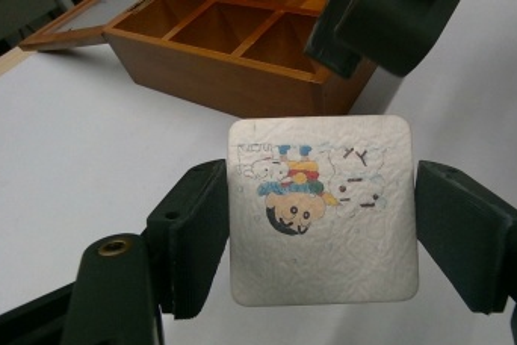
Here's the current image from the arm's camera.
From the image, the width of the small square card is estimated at 2.0 inches.
